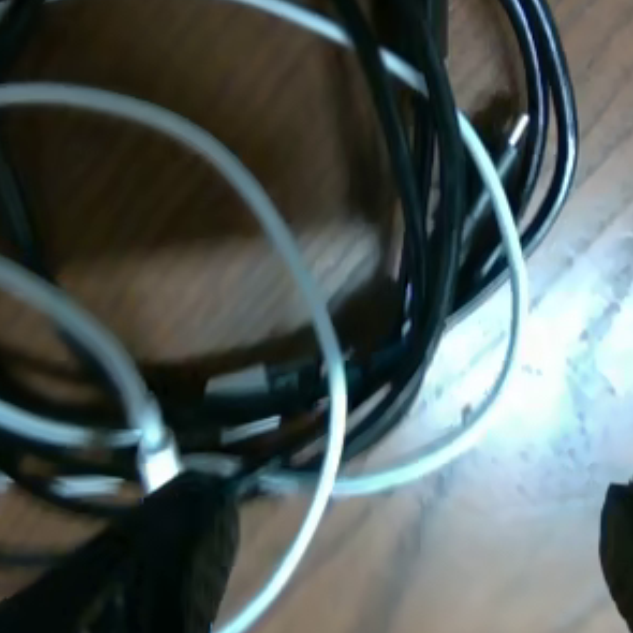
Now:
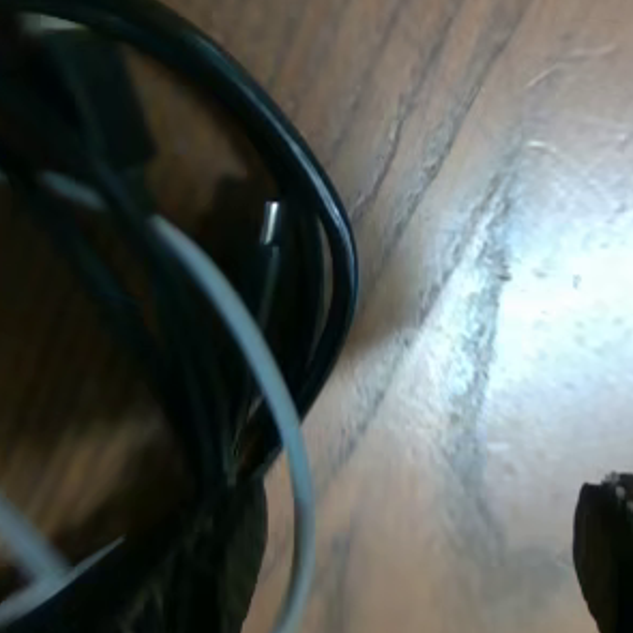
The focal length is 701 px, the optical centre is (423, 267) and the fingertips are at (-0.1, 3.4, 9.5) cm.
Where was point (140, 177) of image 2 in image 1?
[446, 70]
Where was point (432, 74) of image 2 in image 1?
out of view
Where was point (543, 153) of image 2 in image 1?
out of view
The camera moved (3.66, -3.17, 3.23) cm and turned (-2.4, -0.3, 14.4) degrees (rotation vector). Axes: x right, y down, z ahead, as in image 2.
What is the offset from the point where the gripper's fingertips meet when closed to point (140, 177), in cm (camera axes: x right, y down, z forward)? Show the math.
Same point in image 1: (446, 70)
Lens distortion: small
With the camera's turn undone = (446, 70) rotated by (2.4, 0.3, -14.4) degrees = (396, 38)
Disparity in x = 396 - 140 = 256 px
Pixels from centre = 396 - 423 = -27 px
Depth = (focal length * move right - pixels from centre * move ahead) / disparity = (701 * 3.66 - (-27) * 3.23) / 256 = (2565.66 - (-87.21)) / 256 = 2652.87 / 256 = 10.4 cm
Right of the camera = (x - centre x) * depth / focal length = (140 - 423) * 10.4 / 701 = -4.2 cm
Down from the camera = (y - centre y) * depth / focal length = (177 - 267) * 10.4 / 701 = -1.3 cm
From the fingertips = (right, down, depth) - fingertips = (-4.2, -1.3, 10.4) - (-0.1, 3.4, 9.5) = (-4.1, -4.7, 0.9) cm
Between the fingers? no
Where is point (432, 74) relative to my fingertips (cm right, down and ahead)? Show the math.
Same point in image 1: out of view, so can't triangulate
Depth by eye ~ 12.4 cm
Right of the camera = (x - centre x) * depth / focal length = (432 - 423) * 12.4 / 701 = 0.2 cm
Down from the camera = (y - centre y) * depth / focal length = (74 - 267) * 12.4 / 701 = -3.4 cm
From the fingertips = (right, down, depth) - fingertips = (0.2, -3.4, 12.4) - (-0.1, 3.4, 9.5) = (0.3, -6.8, 2.9) cm
Between the fingers? no
